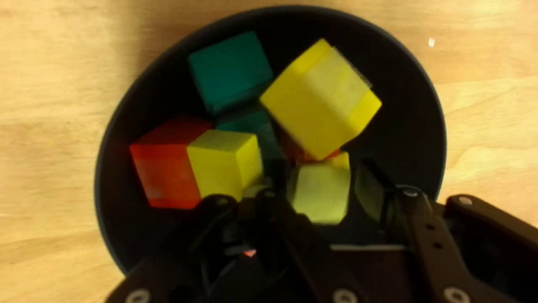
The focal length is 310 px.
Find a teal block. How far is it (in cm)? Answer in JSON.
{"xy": [230, 68], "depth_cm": 14.1}
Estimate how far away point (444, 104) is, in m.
0.229
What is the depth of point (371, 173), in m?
0.155
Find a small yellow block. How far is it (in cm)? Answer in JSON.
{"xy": [223, 152], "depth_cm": 12.6}
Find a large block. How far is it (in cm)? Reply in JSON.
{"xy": [157, 150], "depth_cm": 13.8}
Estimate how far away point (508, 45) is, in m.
0.222
